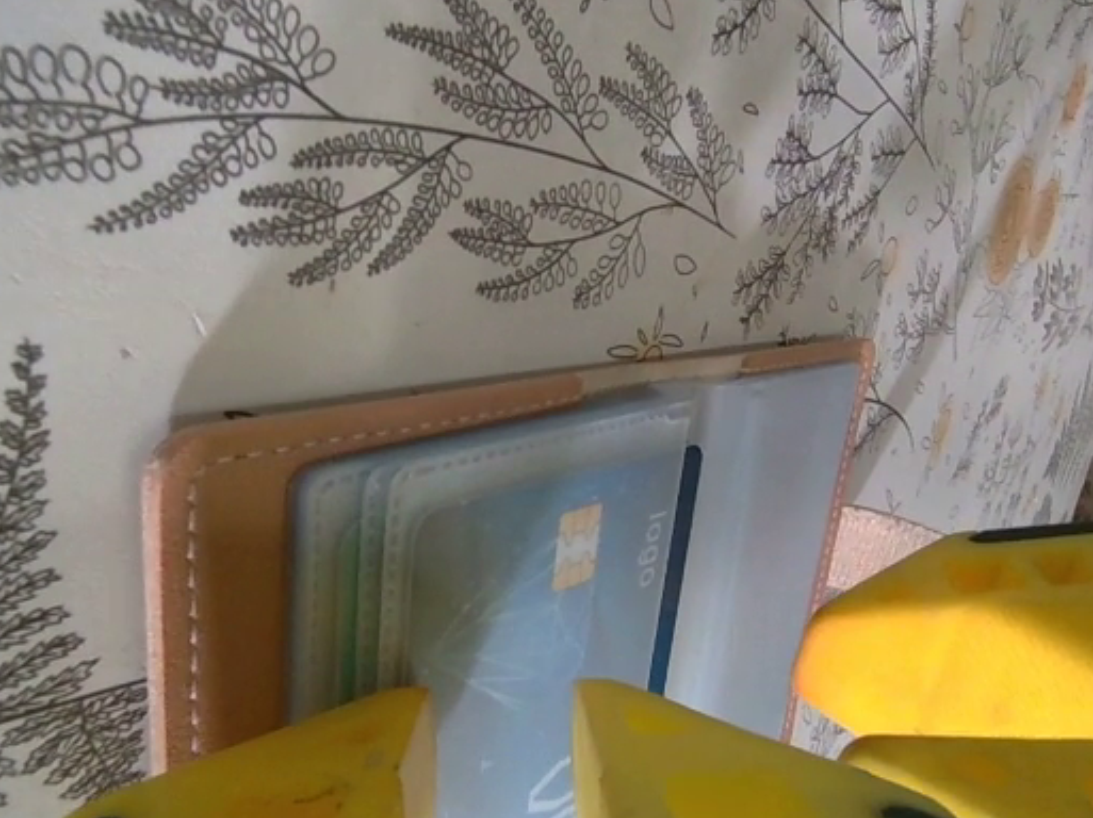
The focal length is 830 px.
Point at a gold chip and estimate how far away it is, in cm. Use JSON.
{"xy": [580, 548], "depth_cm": 10.9}
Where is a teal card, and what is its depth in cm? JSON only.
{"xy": [533, 591], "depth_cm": 10.4}
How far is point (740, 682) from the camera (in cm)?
16.6
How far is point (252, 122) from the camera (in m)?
0.073
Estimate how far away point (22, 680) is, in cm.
7.2
